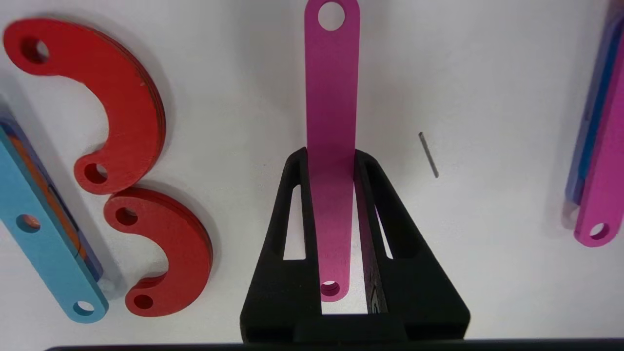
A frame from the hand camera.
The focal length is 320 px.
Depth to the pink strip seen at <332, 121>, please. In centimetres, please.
approx. 11.4 centimetres

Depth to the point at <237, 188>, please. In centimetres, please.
approx. 14.9 centimetres

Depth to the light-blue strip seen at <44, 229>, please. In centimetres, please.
approx. 13.8 centimetres

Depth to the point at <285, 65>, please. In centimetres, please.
approx. 12.9 centimetres

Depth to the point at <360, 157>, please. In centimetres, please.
approx. 11.8 centimetres

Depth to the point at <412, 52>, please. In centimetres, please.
approx. 13.0 centimetres

